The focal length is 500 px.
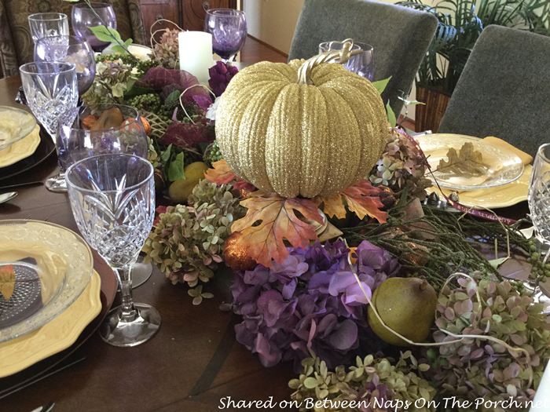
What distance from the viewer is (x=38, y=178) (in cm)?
83

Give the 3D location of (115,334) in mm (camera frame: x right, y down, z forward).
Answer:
(-167, 135, 521)

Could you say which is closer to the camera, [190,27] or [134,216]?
[134,216]

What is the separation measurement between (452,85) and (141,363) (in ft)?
6.85

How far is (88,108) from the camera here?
77 centimetres

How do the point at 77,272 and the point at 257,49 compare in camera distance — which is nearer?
the point at 77,272

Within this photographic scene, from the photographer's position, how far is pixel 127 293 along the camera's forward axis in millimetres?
536

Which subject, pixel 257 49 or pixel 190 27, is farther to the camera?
pixel 257 49

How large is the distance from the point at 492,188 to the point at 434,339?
16.2 inches

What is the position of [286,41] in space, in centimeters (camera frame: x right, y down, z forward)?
(10, -141, 425)

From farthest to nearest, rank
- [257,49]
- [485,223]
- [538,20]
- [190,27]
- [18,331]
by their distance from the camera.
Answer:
[257,49] → [190,27] → [538,20] → [485,223] → [18,331]

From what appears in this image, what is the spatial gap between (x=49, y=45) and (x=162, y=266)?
0.66 meters

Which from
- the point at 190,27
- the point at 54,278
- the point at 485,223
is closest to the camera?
the point at 54,278

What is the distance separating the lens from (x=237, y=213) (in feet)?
1.93

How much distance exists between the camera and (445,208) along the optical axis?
0.72 meters

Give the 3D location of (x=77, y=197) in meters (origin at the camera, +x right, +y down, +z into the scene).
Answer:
(-0.19, -0.01, 0.49)

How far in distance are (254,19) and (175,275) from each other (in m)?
4.57

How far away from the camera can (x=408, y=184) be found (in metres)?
0.67

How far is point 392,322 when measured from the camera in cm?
45

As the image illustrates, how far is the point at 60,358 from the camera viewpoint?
0.48 m

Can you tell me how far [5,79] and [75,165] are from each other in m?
1.06

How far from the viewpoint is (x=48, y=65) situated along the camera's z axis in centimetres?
85

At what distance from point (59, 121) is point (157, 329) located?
0.46 m
